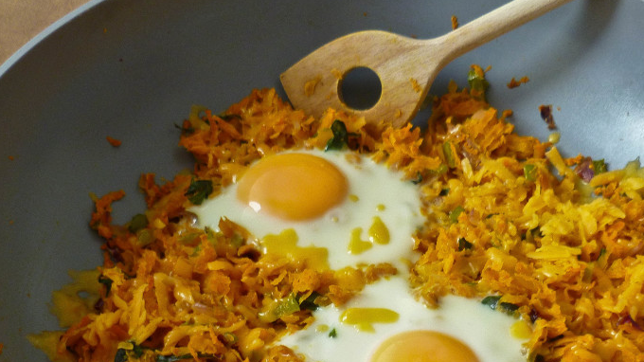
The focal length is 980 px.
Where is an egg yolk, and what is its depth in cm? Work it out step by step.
Location: (293, 186)
Opposite edges: (238, 186), (348, 186)
Apparent span = 348 − 238 = 110 px
Physical span ≈ 4.0 cm
Distance from the camera = focal length × physical span ÷ apparent span = 980 × 4.0 ÷ 110 = 35.6 cm
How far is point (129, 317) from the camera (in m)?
0.319
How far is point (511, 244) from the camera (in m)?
0.342
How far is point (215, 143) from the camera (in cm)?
37.0
